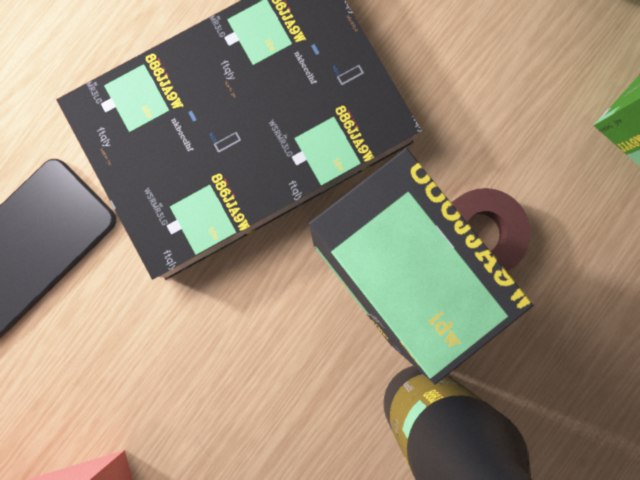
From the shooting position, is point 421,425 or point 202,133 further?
point 202,133

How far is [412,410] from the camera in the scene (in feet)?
1.046

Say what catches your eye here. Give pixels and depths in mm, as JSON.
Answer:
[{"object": "box", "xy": [417, 267], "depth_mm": 258}]

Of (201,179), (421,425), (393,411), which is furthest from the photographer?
(201,179)

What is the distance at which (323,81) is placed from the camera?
0.402m

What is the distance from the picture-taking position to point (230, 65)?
0.403 m

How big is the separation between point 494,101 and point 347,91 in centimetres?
12.5

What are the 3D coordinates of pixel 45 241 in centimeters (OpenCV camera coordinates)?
(-21.3, 0.1, 41.9)

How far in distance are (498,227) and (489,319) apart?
0.611 feet

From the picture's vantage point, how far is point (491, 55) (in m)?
0.439

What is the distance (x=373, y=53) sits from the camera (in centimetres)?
40.4

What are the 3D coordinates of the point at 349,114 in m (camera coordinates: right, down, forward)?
(0.022, -0.093, 0.400)

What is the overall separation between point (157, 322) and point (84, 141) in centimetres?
14.7

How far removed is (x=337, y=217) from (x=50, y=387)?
296 mm

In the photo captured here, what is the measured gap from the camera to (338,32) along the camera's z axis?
0.405m

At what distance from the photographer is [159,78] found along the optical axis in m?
0.402

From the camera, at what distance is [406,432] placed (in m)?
0.309

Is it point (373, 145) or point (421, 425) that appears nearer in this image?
point (421, 425)
